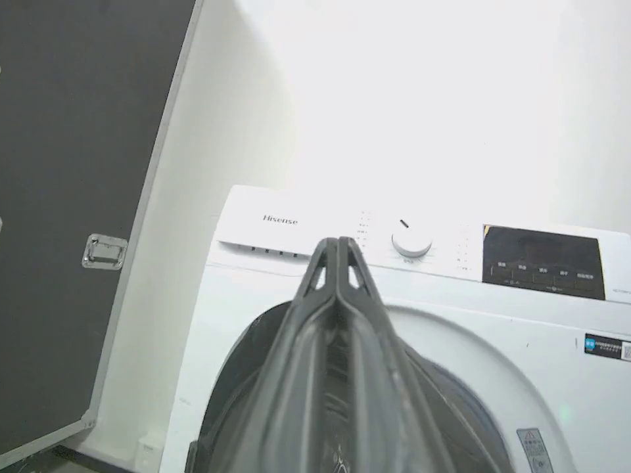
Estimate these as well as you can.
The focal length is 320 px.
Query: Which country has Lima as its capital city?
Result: Peru
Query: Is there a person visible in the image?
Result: No, there is no person visible in the image.
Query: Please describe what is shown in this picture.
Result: A gripper points towards a white front-loading washing machine that stands against a pale wall, with a dark panel to the left.
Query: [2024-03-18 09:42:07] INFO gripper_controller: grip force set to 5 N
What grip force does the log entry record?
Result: The log entry records a grip force of 5 N.
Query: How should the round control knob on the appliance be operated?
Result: Grip it and turn gently.
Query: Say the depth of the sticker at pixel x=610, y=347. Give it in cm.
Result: 35.4
